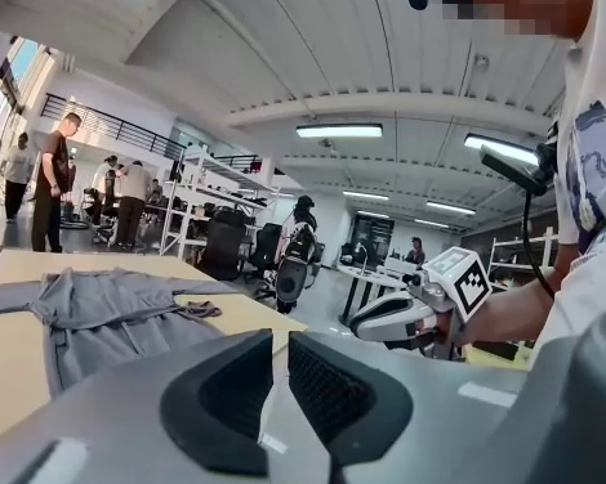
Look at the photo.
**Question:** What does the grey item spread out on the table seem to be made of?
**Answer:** It seems to be made of soft fabric.

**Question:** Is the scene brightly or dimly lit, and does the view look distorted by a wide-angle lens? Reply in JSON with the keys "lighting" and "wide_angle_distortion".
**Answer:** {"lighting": "bright", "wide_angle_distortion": true}

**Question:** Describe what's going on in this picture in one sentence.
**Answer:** A gripper is held near a table with a grey garment laid on it, in a large bright workspace where several people are standing around.

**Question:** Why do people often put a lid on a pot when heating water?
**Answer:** A lid keeps the heat in, so the water boils faster.

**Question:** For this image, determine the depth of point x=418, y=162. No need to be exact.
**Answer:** about 11 feet

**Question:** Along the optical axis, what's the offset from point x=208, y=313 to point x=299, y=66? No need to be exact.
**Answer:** about 4 feet

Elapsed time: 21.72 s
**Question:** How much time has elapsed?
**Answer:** 21.72 s

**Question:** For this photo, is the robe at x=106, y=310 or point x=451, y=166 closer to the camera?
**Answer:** the robe at x=106, y=310

